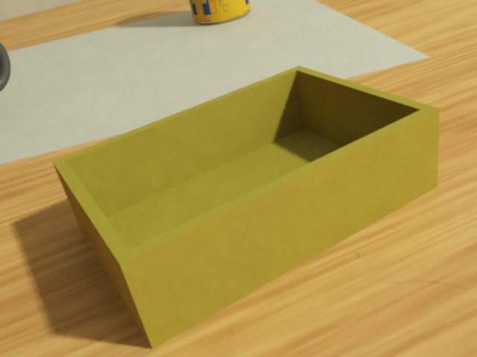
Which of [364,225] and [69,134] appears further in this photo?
[69,134]

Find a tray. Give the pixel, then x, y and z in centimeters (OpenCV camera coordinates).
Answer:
(232, 163), at (-0.3, -0.9, 29.6)

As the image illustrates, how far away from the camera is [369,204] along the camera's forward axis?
0.734ft

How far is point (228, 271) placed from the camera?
19.5cm

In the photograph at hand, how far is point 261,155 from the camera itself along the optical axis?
11.78 inches

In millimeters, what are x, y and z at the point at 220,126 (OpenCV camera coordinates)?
(-10, -30, 287)

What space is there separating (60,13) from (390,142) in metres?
0.813

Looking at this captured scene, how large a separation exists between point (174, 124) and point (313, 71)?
8.8 centimetres

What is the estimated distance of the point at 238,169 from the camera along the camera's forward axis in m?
0.289

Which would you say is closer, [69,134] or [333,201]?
[333,201]

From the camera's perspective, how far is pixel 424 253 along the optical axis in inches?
8.16

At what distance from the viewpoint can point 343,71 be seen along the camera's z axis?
1.308 feet

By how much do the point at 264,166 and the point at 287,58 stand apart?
0.195 m

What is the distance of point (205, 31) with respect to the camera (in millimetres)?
588

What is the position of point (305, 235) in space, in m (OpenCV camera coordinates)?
(0.028, 0.024, 0.210)

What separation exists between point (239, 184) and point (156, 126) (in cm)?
5.4

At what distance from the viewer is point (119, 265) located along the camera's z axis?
17.1 cm

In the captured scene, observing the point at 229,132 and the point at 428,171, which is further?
the point at 229,132
